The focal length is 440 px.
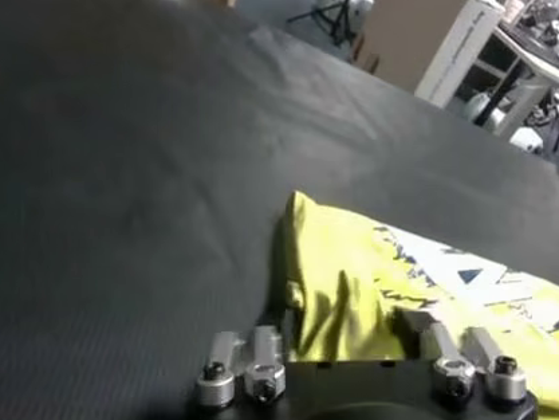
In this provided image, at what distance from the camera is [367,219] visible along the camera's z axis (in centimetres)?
29.1

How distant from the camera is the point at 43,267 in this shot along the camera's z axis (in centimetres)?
19.5

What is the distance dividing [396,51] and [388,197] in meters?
1.14

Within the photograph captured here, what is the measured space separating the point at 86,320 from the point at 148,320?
24 mm

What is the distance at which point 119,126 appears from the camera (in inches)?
10.69

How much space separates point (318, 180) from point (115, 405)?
0.19 m

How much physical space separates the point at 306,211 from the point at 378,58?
1297mm

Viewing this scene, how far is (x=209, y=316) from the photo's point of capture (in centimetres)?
20.6

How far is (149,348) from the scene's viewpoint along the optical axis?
18.7 centimetres

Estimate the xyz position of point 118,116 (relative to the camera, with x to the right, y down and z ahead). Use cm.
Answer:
(-9.5, -5.6, 27.7)

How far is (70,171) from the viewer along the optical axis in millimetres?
235

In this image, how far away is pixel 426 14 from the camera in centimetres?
117.3

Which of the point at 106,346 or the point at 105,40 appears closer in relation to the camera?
the point at 106,346

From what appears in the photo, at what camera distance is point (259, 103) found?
1.130 ft

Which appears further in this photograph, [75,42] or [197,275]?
[75,42]

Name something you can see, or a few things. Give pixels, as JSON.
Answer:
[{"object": "shirt", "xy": [503, 330]}]

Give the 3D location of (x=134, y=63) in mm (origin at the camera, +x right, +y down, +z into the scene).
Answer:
(-99, -101, 319)

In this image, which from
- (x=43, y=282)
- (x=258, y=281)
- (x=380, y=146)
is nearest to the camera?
(x=43, y=282)
